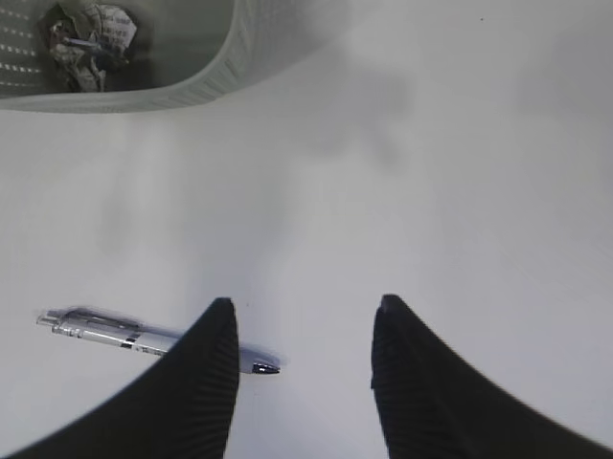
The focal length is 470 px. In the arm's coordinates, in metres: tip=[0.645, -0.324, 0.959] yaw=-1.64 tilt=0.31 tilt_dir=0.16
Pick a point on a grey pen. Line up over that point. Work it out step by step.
Grey pen: pixel (105, 327)
Where the gripper would land: (318, 218)
Error right in the picture ≈ -0.128 m
Error up in the picture ≈ -0.065 m
Picture right, in the arm's axes = (cos(yaw), sin(yaw)) = (cos(-1.64), sin(-1.64)) = (-0.069, -0.998)
Picture up, in the arm's axes = (-sin(yaw), cos(yaw)) = (0.998, -0.069)
Move = error right * picture right + error up * picture up = -0.128 * (-0.069, -0.998) + (-0.065) * (0.998, -0.069) = (-0.056, 0.132) m
New position = tip + move = (0.645, -0.324) + (-0.056, 0.132) = (0.589, -0.192) m
Distance to move = sqrt((-0.056)^2 + 0.132^2) = 0.143 m
Lined up to begin with (within 0.02 m)? 0.143 >= 0.02, so no
